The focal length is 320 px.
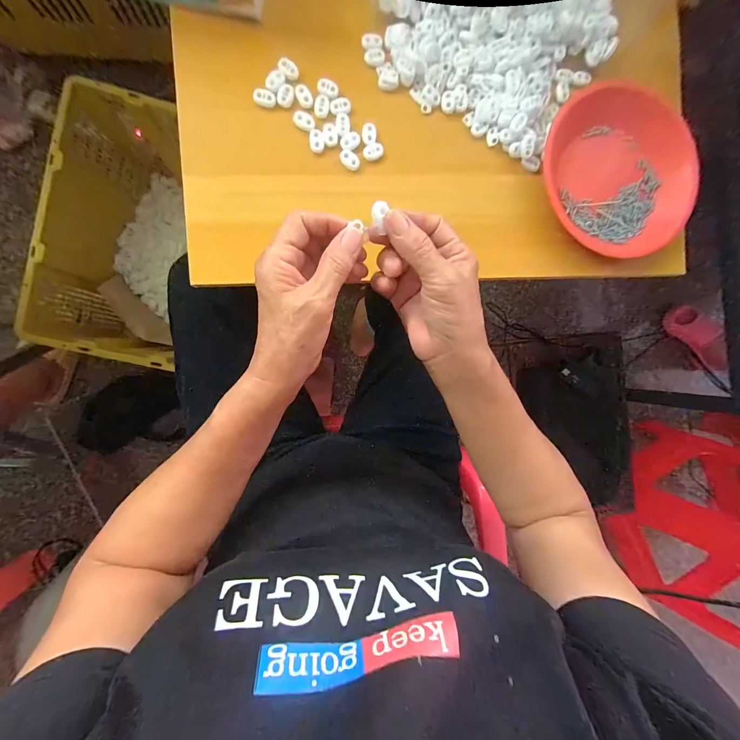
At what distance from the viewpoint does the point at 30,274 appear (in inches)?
21.88

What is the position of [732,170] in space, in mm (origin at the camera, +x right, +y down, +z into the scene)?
(703, -387, 622)

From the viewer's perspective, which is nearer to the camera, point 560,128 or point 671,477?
point 560,128

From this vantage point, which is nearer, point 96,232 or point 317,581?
point 317,581

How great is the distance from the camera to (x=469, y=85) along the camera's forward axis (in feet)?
1.166

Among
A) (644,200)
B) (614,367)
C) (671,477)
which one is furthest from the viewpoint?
(671,477)

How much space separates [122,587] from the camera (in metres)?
0.233

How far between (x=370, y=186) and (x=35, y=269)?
62.2 centimetres

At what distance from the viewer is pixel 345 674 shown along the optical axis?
0.167m

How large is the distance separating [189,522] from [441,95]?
1.618ft

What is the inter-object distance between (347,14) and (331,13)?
0.65 inches

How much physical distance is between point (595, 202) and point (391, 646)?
49.0cm

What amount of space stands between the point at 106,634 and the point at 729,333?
2.841 ft

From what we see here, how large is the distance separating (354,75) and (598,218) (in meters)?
0.325

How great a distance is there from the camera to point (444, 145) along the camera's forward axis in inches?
14.52

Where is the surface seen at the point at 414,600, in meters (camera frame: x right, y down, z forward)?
(0.027, 0.143, 0.199)

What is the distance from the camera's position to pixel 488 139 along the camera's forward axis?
368 millimetres

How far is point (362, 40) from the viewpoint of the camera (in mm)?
343

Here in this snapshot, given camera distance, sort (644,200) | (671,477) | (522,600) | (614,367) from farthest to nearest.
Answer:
(671,477) → (614,367) → (644,200) → (522,600)

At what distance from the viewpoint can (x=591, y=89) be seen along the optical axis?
0.351m

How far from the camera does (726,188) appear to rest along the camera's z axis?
631mm

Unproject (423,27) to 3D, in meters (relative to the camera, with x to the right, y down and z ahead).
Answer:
(0.057, -0.366, 0.342)

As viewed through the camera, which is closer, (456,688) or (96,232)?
(456,688)
